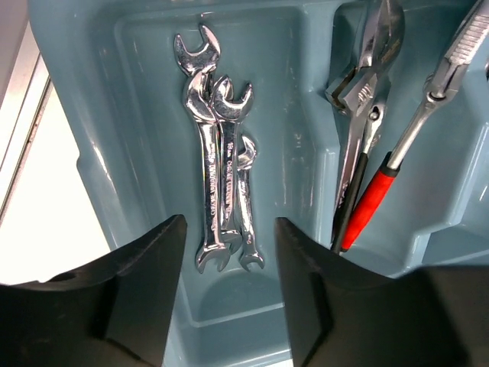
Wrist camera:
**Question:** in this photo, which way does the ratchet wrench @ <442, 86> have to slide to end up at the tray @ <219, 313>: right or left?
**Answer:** left

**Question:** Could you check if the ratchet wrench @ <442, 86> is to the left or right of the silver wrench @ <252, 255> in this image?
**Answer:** right

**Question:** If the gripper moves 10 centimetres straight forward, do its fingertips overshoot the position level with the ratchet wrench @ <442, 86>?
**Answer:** Yes

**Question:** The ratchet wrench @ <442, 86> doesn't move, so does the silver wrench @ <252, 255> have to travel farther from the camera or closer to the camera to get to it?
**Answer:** closer

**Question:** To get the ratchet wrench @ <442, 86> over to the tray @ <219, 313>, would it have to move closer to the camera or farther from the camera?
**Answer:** farther

